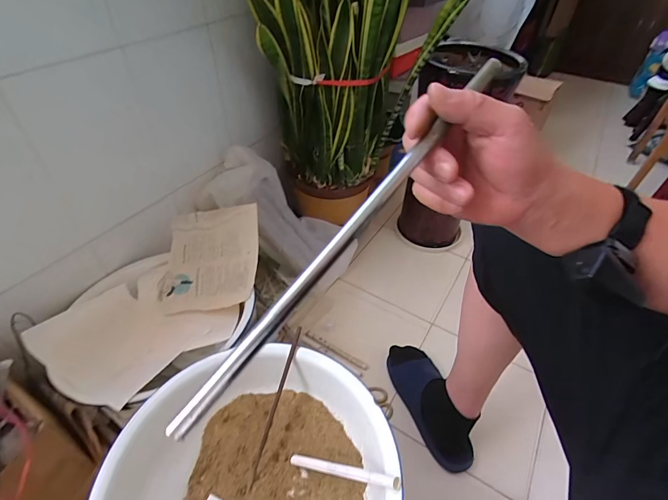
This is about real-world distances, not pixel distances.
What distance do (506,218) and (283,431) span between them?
448 mm

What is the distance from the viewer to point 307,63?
0.768m

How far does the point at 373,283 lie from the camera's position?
1.071 m

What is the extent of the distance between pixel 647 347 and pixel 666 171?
5.773 ft

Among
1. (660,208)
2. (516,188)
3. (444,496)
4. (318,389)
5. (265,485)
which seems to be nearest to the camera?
(516,188)

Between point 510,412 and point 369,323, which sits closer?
point 510,412

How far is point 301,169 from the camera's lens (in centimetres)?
105.4

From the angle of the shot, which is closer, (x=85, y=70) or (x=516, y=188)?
(x=516, y=188)

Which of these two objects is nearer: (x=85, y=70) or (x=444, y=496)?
(x=85, y=70)

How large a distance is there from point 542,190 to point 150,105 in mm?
757

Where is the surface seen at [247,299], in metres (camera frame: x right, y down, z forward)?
(-0.161, 0.091, 0.683)

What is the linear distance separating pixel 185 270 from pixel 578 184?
69.7 cm

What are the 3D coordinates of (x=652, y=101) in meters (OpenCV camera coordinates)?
(1.711, -0.796, 1.972)

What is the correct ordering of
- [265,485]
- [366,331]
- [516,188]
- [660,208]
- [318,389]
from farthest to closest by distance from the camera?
[366,331] → [318,389] → [265,485] → [660,208] → [516,188]

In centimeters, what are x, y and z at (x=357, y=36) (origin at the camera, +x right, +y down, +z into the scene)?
(4.8, -44.1, 75.8)

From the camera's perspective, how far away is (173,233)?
0.798 m

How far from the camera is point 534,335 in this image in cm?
53.5

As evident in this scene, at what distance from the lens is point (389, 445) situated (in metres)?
0.454

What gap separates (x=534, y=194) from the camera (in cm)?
29.8

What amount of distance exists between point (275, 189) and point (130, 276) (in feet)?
1.385

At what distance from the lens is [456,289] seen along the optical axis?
41.03 inches

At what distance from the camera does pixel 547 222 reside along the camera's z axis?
316 millimetres

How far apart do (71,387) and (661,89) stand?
2754 mm
